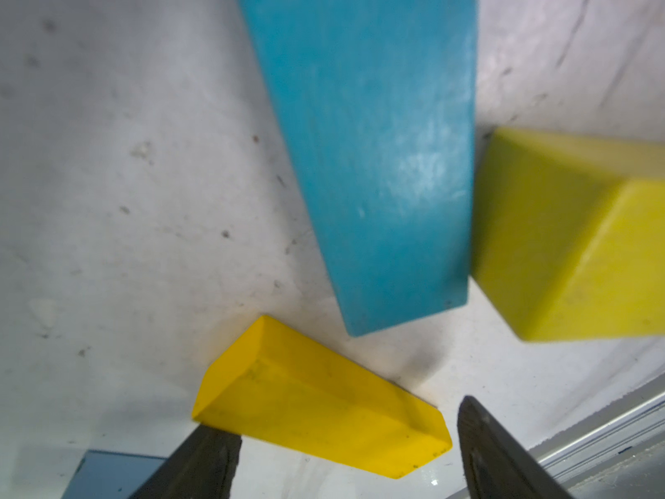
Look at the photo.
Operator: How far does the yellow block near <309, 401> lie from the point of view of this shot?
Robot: Approximately 2.9 inches
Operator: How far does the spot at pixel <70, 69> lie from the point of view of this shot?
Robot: Approximately 1.7 inches
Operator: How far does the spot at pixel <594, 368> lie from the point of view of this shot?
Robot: Approximately 4.7 inches
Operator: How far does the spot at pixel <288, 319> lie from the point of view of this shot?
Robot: Approximately 3.0 inches
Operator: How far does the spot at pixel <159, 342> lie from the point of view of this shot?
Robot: Approximately 3.0 inches
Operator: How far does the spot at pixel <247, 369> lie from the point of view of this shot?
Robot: Approximately 2.6 inches
